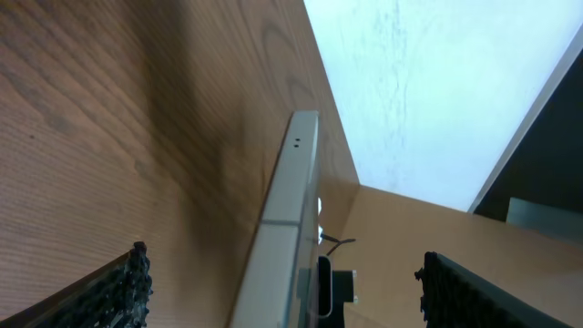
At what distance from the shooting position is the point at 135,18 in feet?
0.801

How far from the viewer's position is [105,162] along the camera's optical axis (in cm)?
25.2

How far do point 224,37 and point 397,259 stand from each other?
0.856 metres

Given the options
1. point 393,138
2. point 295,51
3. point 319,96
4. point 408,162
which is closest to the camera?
point 295,51

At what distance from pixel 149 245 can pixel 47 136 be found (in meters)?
0.153

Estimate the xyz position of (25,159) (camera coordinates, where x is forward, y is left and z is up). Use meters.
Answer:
(0.203, 0.187, 0.003)

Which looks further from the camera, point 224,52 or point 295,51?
point 295,51

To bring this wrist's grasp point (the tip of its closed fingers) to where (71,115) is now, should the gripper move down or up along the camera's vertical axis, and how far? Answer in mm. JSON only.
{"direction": "up", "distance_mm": 71}

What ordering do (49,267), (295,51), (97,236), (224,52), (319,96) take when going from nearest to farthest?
(49,267), (97,236), (224,52), (295,51), (319,96)

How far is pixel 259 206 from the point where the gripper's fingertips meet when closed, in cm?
41.1

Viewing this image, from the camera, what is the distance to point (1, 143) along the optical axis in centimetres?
19.0

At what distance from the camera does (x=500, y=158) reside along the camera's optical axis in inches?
25.53

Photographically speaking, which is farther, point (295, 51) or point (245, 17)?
point (295, 51)

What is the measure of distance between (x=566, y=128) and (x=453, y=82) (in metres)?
0.266

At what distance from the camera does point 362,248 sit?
0.989m

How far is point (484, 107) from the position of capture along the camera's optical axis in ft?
1.748

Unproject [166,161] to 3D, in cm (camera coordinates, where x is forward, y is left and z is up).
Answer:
(30.9, 13.4, 0.3)

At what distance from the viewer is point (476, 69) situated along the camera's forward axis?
0.465 m

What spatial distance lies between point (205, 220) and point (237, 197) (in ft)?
0.218

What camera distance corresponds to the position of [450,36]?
1.412ft

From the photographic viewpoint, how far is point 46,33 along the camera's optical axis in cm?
19.6

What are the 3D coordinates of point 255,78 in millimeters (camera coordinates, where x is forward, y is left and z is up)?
(408, 53, 118)

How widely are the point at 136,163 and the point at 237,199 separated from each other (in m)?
0.183

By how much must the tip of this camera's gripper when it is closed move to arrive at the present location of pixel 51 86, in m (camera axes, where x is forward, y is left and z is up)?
(0.110, 0.170, 0.089)

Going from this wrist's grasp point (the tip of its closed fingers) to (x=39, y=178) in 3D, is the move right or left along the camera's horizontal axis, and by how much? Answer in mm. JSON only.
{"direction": "left", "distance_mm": 185}

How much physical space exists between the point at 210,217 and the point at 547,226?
96.3cm
